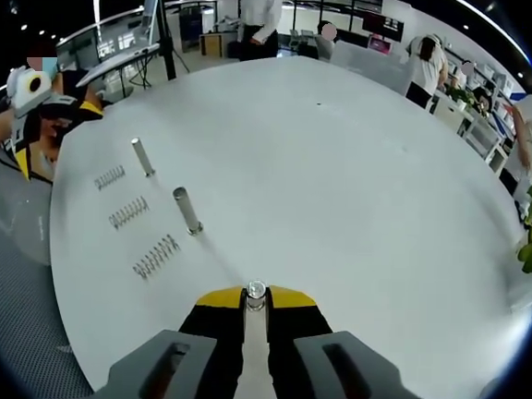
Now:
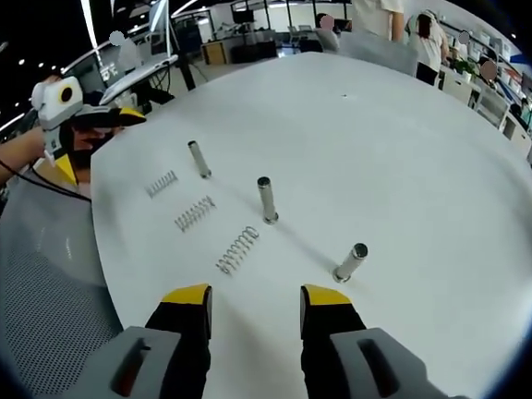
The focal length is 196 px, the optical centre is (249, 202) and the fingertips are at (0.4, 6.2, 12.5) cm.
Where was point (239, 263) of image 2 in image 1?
[155, 269]
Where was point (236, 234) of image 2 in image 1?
[157, 240]
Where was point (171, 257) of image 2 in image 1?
[100, 253]
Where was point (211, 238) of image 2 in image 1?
[135, 241]
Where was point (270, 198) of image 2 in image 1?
[190, 209]
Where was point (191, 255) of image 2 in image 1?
[116, 254]
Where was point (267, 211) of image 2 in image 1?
[189, 221]
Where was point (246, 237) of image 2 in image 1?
[164, 245]
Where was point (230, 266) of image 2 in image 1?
[145, 271]
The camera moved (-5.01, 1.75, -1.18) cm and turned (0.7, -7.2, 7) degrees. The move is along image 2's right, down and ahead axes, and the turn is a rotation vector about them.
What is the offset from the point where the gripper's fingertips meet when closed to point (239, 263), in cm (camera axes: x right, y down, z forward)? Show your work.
In image 1: (155, 269)
Lens distortion: too large to triangulate
Depth by eye ≈ 18.4 cm
Right of the camera ≈ -1.0 cm
Down from the camera ≈ 6.0 cm
Offset = (right, down, depth) - fingertips = (-1.0, 6.0, 18.4) - (0.4, 6.2, 12.5) = (-1.4, -0.2, 5.9) cm
Between the fingers? no
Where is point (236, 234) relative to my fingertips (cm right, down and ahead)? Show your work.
In image 1: (157, 240)
Lens distortion: too large to triangulate
Depth by eye ≈ 20.6 cm
Right of the camera = (x - centre x) · depth / focal length = (236 - 249) · 20.6 / 196 = -1.4 cm
Down from the camera = (y - centre y) · depth / focal length = (234 - 202) · 20.6 / 196 = 3.4 cm
Offset = (right, down, depth) - fingertips = (-1.4, 3.4, 20.6) - (0.4, 6.2, 12.5) = (-1.8, -2.8, 8.1) cm
Between the fingers? no
